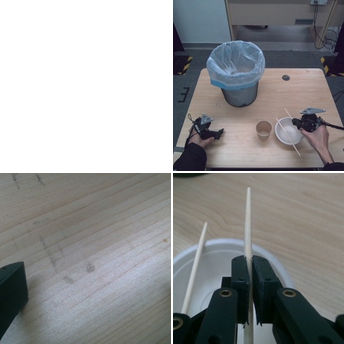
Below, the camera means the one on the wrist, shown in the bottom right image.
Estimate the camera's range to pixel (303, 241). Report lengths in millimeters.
212 mm

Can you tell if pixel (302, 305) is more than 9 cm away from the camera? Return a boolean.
false

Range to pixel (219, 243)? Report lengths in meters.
0.154 m

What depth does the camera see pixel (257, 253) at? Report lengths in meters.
0.149 m

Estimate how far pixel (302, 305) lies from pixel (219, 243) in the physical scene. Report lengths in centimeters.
11.1 cm

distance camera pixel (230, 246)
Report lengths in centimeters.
15.7 cm

